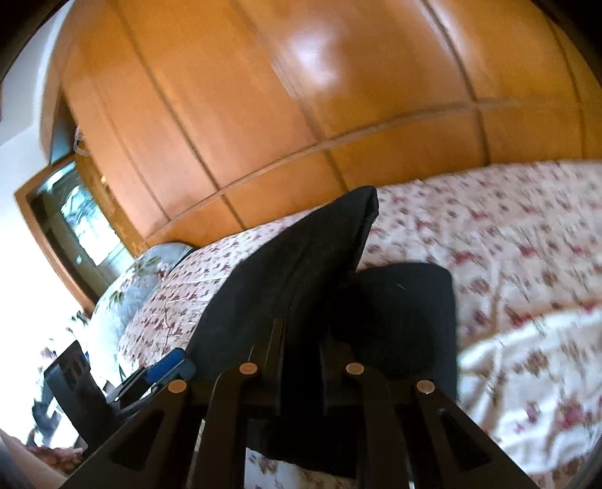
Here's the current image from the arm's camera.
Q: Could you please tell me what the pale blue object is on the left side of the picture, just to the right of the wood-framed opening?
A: It is a pillow with a floral pattern.
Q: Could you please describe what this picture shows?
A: A black gripper is in front of a dark piece of fabric raised to a peak above a bed with a floral sheet, with glossy wooden panels behind it.
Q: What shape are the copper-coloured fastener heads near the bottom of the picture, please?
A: Round
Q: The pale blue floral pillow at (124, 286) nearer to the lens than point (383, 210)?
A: No
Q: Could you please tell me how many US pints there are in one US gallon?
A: There are 8 US pints in one US gallon.
